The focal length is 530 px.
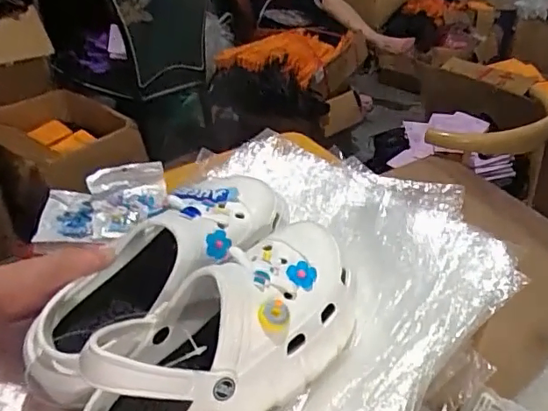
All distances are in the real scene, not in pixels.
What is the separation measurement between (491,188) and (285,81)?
4.158 feet

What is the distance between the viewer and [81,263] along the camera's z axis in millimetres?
467

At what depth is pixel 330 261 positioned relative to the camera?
46.2 centimetres

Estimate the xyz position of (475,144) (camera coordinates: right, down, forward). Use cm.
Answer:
(51.3, -15.6, 127.5)

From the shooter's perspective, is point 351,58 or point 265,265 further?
point 351,58

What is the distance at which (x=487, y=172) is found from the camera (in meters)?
1.502

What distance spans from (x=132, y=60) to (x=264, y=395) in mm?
2046

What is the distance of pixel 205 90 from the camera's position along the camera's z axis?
8.601 feet

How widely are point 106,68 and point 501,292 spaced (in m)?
2.154

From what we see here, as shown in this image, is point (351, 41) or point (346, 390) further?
point (351, 41)

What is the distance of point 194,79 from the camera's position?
7.365ft

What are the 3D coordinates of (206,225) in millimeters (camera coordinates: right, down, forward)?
(-56, 17, 483)

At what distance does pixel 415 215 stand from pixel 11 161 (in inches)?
71.52

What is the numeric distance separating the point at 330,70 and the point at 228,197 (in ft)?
6.554

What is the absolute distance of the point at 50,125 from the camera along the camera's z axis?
2.376 metres

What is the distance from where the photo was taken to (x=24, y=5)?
2.373 meters

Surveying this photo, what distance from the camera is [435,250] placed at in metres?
0.514

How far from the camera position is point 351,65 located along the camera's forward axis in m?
2.357

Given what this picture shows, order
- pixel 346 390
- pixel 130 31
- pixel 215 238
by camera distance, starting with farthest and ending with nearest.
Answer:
pixel 130 31 → pixel 215 238 → pixel 346 390

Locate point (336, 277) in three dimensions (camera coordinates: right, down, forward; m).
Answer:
(0.055, 0.062, 0.457)

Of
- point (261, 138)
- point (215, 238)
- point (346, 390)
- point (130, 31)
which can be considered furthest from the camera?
point (130, 31)

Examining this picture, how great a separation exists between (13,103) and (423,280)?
7.367ft

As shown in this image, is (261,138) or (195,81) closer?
(261,138)
